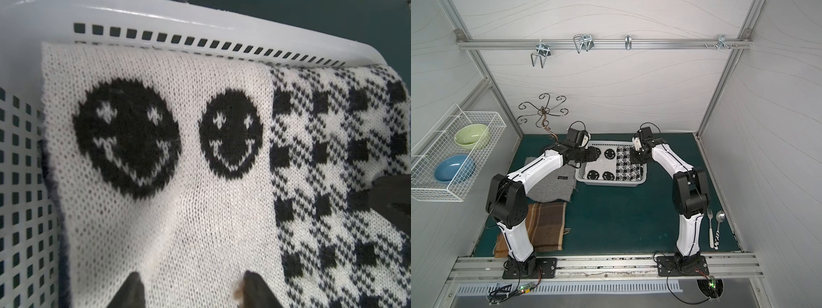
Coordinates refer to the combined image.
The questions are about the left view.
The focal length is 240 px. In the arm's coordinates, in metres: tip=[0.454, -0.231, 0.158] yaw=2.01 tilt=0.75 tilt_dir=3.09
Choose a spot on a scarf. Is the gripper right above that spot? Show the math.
Scarf: pixel (172, 222)
Going straight down, the gripper lands at: (160, 258)
Gap right in the image ≈ 0.009 m
Gap up in the image ≈ 0.019 m
Image right, in the arm's axes = (cos(yaw), sin(yaw)) = (cos(2.01), sin(2.01)) = (-0.425, 0.905)
Image up, in the arm's axes = (-sin(yaw), cos(yaw)) = (-0.905, -0.425)
Move = gap right * image right + gap up * image up = 0.009 * (-0.425, 0.905) + 0.019 * (-0.905, -0.425) = (-0.021, 0.000) m
Goal = tip + move = (0.454, -0.231) + (-0.021, 0.000) = (0.433, -0.231) m
Distance to move = sqrt((-0.021)^2 + 0.000^2) = 0.021 m
Lined up (within 0.02 m)? 0.021 >= 0.02, so no
